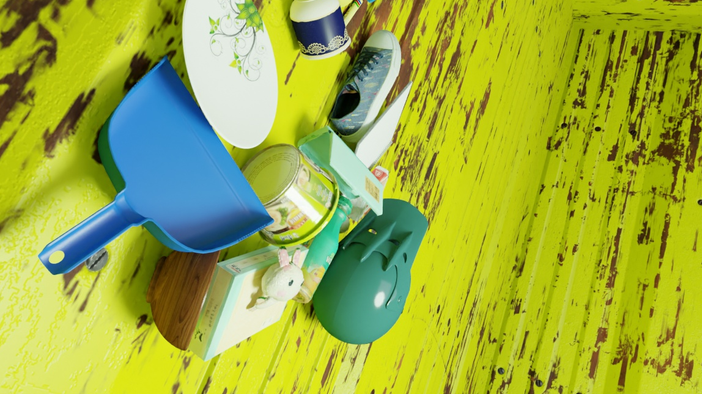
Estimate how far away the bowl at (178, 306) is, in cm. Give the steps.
Edges: (216, 251), (183, 350)
Physical span ≈ 13.2 cm
Span in pixels = sqrt((216 - 183)^2 + (350 - 251)^2) = 104 px
Focal length ≈ 560 px
Depth = focal length * physical span / span in pixels = 560 * 13.2 / 104 = 71.1 cm
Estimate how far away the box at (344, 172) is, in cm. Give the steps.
Edges: (305, 136), (382, 212)
Physical span ≈ 19.2 cm
Span in pixels = sqrt((382 - 305)^2 + (212 - 136)^2) = 108 px
Depth = focal length * physical span / span in pixels = 560 * 19.2 / 108 = 99.6 cm
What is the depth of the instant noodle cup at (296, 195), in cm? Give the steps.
Edges: (278, 144), (305, 242)
Physical span ≈ 15.3 cm
Span in pixels = sqrt((305 - 278)^2 + (242 - 144)^2) = 102 px
Depth = focal length * physical span / span in pixels = 560 * 15.3 / 102 = 84.0 cm
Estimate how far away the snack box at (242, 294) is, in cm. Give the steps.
Edges: (277, 247), (189, 350)
Physical span ≈ 20.5 cm
Span in pixels = sqrt((277 - 189)^2 + (350 - 247)^2) = 135 px
Depth = focal length * physical span / span in pixels = 560 * 20.5 / 135 = 85.0 cm
